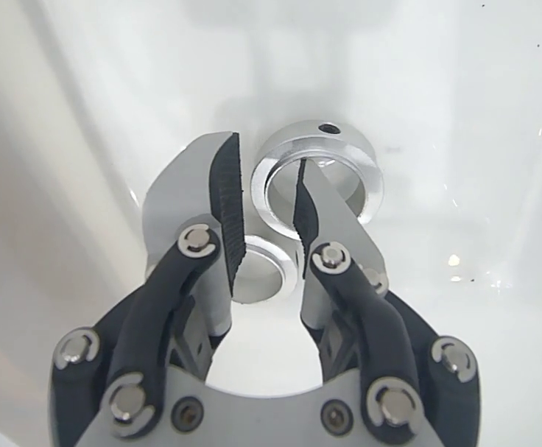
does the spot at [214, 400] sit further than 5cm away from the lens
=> yes
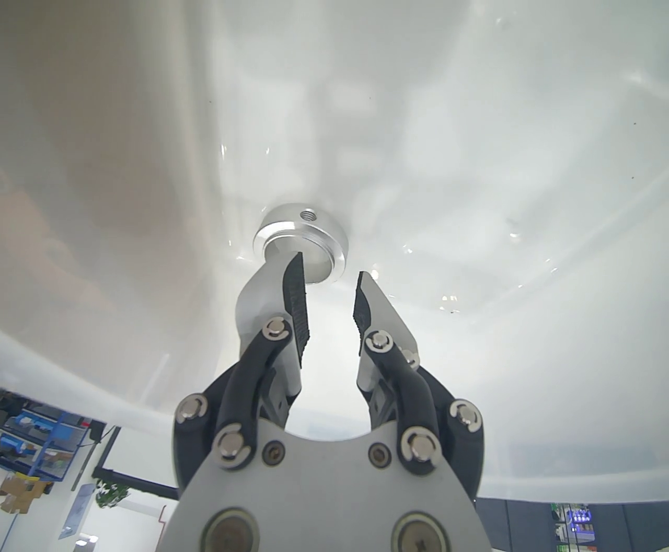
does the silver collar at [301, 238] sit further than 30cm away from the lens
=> no
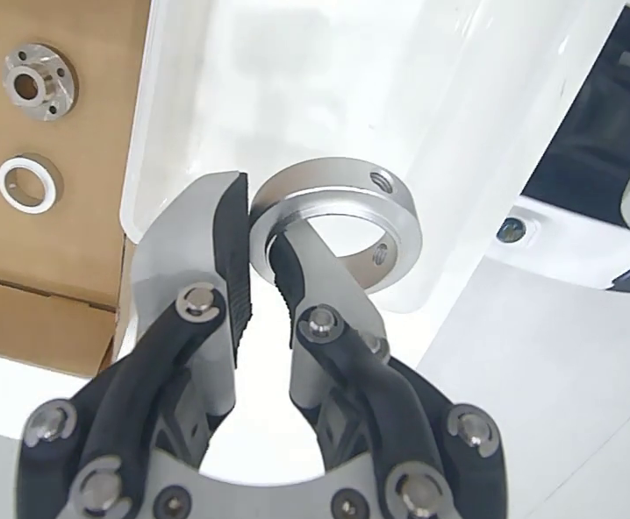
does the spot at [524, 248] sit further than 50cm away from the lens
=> yes
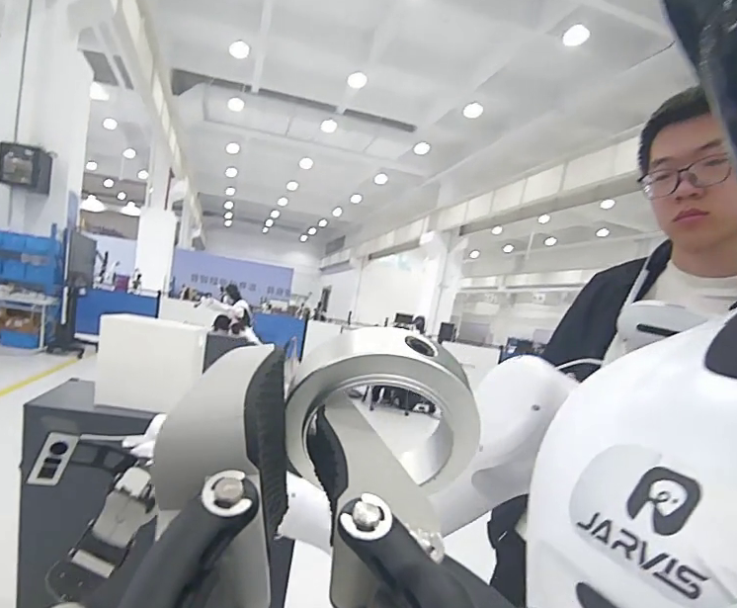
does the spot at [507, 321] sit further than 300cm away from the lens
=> yes
